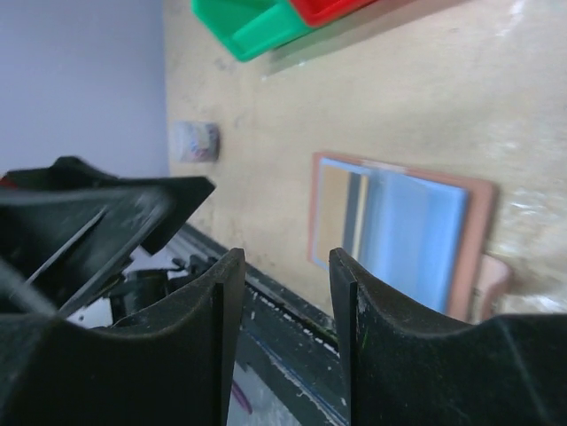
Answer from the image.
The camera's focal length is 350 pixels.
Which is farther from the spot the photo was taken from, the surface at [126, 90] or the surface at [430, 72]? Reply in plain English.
Farther: the surface at [126, 90]
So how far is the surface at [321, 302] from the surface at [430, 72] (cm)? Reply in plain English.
Looks like 21.7 cm.
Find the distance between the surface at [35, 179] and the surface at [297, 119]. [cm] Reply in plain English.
That's roughly 21.7 cm.
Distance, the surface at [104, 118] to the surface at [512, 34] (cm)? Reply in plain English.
Looks like 69.8 cm.
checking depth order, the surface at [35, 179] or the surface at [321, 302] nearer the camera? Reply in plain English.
The surface at [35, 179], by the look of it.
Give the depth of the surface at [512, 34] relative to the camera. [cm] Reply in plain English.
Somewhere near 17.2 cm.
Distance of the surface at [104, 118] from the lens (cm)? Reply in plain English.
That's 67.5 cm.
